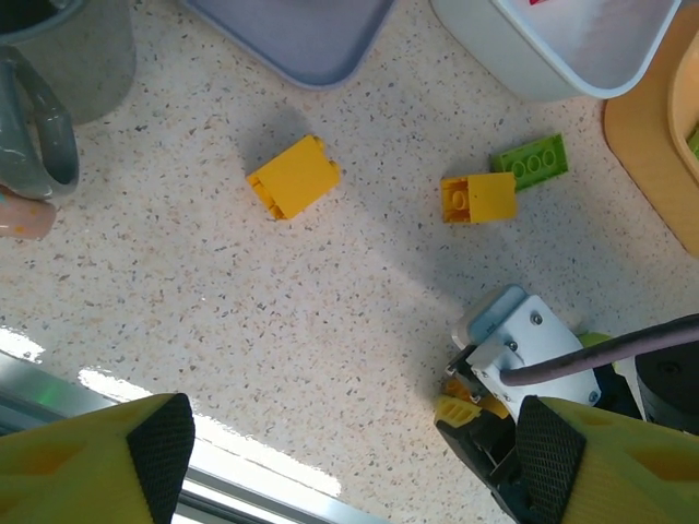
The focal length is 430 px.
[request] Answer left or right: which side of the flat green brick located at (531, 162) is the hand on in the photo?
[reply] left
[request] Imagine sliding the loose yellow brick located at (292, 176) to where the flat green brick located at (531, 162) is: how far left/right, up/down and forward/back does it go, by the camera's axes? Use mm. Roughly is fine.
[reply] right 170 / up 30 / forward 92
